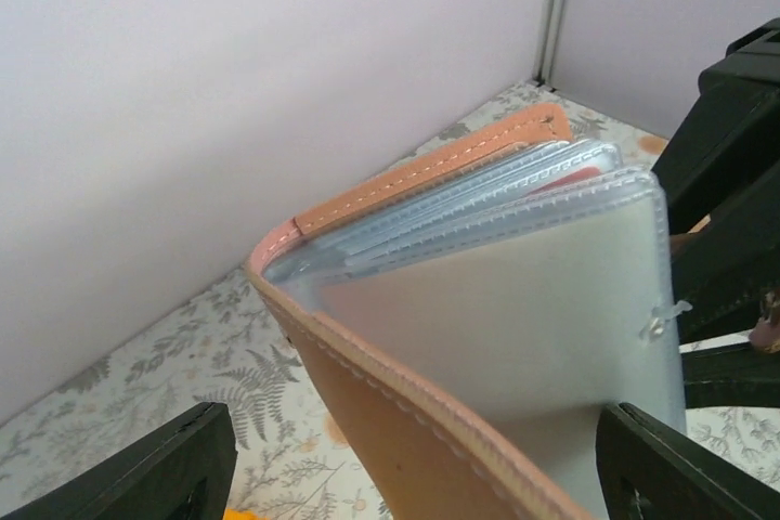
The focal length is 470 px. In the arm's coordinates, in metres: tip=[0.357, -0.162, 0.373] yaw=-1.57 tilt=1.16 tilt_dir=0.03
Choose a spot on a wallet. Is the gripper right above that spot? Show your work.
Wallet: pixel (464, 289)
Where the gripper would land: (416, 428)
Offset right in the picture ~ 0.010 m
Offset up in the picture ~ 0.014 m
Picture right, in the arm's axes = (cos(yaw), sin(yaw)) = (cos(-1.57), sin(-1.57)) = (0.001, -1.000)
Picture up, in the arm's axes = (-sin(yaw), cos(yaw)) = (1.000, 0.001)
Move = offset right * picture right + offset up * picture up = 0.010 * (0.001, -1.000) + 0.014 * (1.000, 0.001) = (0.014, -0.010) m
Target = tip + move = (0.357, -0.162) + (0.014, -0.010) = (0.371, -0.172) m
Length of the move = sqrt(0.014**2 + (-0.010)**2) = 0.017 m
Lined up (within 0.02 m)? 0.017 < 0.02, so yes
